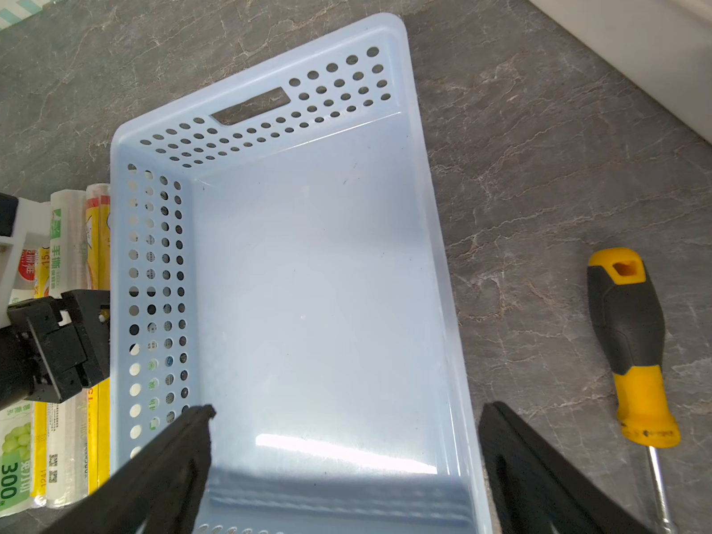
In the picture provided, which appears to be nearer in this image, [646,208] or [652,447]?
[652,447]

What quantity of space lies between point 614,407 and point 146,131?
1.336 ft

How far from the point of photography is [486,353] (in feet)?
0.752

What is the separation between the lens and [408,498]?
235 mm

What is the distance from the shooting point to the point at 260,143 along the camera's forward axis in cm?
28.1

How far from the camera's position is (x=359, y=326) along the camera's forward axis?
0.256m

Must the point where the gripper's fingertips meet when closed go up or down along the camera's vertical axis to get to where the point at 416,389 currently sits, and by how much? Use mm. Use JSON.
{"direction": "down", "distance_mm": 41}

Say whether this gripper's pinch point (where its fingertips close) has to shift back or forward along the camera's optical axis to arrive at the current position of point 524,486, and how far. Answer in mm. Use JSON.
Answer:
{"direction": "back", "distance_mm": 18}

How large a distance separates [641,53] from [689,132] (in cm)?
6.0

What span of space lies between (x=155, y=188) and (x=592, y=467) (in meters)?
0.413

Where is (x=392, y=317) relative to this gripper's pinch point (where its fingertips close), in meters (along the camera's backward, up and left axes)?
(-0.153, 0.010, -0.033)

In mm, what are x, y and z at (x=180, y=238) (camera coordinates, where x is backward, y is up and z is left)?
(-303, 28, 184)

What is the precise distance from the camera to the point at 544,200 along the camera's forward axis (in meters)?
0.228

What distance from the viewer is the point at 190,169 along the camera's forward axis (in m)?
0.311

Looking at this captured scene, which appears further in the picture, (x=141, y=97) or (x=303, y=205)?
(x=141, y=97)

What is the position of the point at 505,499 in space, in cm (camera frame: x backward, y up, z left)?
(-8.6, -6.0, -4.1)

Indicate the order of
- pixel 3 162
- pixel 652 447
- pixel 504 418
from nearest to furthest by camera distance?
1. pixel 504 418
2. pixel 652 447
3. pixel 3 162

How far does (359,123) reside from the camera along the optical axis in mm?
271

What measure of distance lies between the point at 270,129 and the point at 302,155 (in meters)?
0.037

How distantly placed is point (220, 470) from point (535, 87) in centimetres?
41.3

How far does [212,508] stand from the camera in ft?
0.873

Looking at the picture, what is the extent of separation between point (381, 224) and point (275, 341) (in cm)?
14.0

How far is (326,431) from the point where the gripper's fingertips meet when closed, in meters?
0.182

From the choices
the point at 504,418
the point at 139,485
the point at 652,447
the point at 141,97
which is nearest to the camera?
the point at 139,485

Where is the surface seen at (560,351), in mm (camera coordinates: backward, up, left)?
(-217, -55, -142)

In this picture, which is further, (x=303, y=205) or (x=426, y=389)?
(x=303, y=205)

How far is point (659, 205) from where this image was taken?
0.209m
